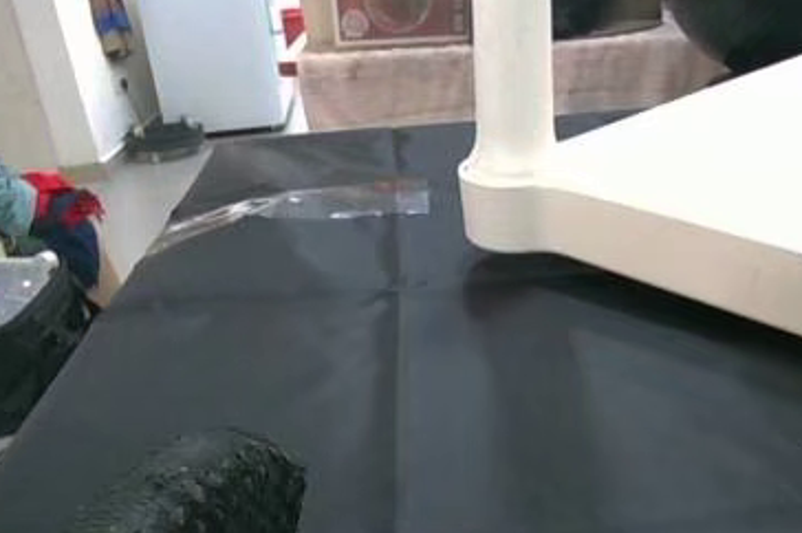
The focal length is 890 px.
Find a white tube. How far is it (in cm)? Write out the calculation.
Position in the image: (505, 146)
Edge pixels: (475, 15), (550, 15)
Size in pixels = 550 − 475 = 75 px
Actual size ≈ 3.4 cm
Distance from the camera = focal length × actual size / size in pixels = 890 × 3.4 / 75 = 40.3 cm
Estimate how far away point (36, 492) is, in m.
0.287
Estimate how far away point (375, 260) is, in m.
0.456
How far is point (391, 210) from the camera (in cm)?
52.6
